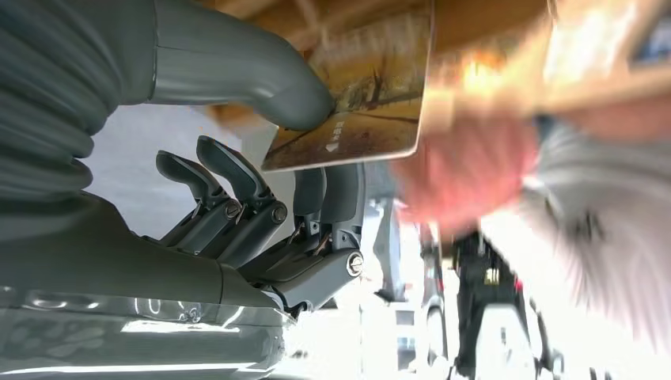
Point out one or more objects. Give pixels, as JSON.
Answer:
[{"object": "card", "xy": [360, 92]}]

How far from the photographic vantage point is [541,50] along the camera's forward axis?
1.235 ft

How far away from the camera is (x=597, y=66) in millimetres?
403

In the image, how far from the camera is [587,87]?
445mm
